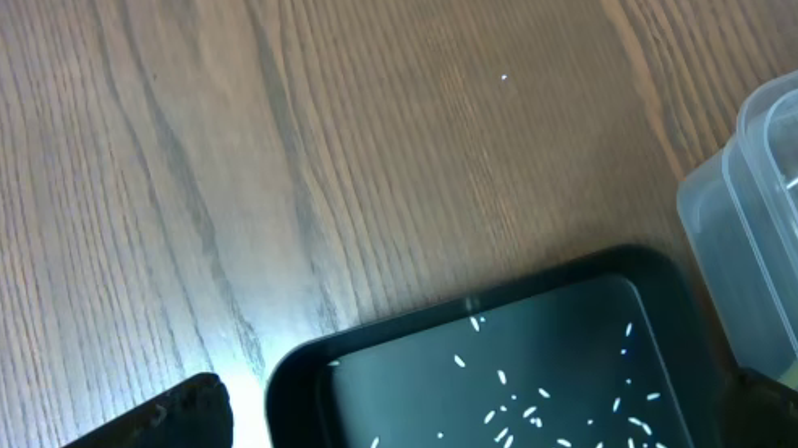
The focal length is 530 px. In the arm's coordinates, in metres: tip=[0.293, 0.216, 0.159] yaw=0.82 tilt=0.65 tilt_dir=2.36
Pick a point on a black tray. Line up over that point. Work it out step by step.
Black tray: pixel (374, 384)
Spot straight below the gripper: (459, 350)
Gap right in the picture ≈ -0.041 m
Gap up in the picture ≈ -0.016 m
Picture right, in the arm's axes = (cos(yaw), sin(yaw)) = (cos(0.82), sin(0.82)) = (0.682, 0.731)
Picture up, in the arm's axes = (-sin(yaw), cos(yaw)) = (-0.731, 0.682)
Move = gap right * picture right + gap up * picture up = -0.041 * (0.682, 0.731) + (-0.016) * (-0.731, 0.682) = (-0.016, -0.041) m
Goal = tip + move = (0.293, 0.216) + (-0.016, -0.041) = (0.277, 0.175) m
Length of the move = sqrt((-0.016)^2 + (-0.041)^2) = 0.044 m
Lined up before the move (within 0.02 m)? 0.044 >= 0.02, so no
